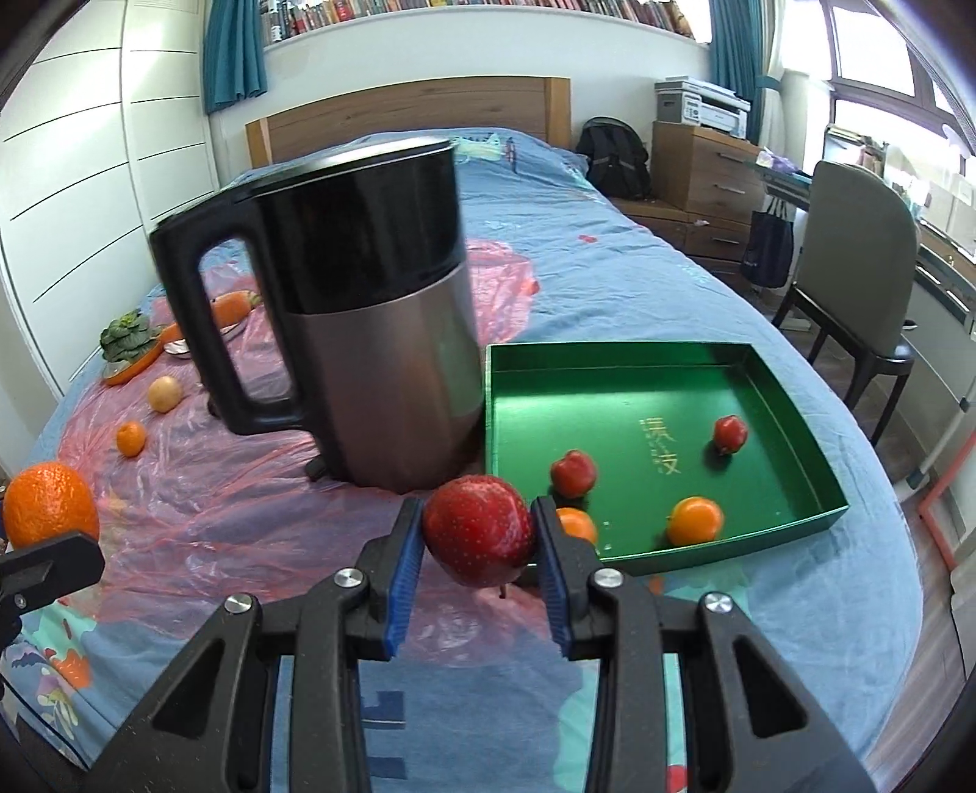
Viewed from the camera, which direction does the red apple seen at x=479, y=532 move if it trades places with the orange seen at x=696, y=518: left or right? Right.
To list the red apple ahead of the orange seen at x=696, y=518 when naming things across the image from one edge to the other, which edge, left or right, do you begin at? Left.
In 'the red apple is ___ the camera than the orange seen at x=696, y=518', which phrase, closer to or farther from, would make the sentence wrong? Farther from.
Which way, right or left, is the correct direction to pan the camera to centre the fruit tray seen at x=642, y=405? Right.
